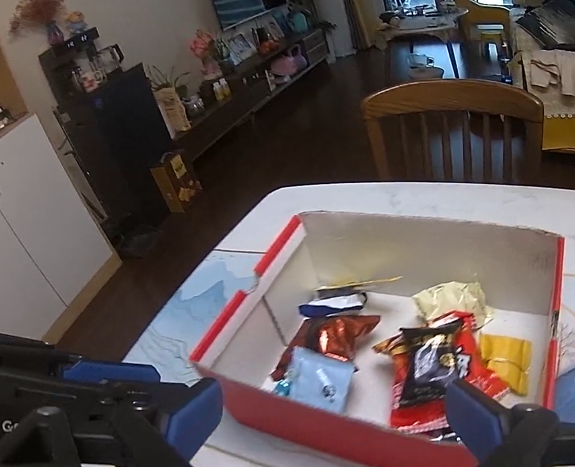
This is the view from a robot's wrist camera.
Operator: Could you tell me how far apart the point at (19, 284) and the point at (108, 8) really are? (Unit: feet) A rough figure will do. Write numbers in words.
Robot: six feet
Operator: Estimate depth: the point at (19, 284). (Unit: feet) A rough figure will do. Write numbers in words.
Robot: six feet
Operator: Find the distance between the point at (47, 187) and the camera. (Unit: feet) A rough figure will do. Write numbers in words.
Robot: six feet
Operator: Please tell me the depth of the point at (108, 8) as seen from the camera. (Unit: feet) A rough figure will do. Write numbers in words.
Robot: eight feet
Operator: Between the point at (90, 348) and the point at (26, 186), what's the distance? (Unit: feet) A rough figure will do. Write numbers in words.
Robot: three feet
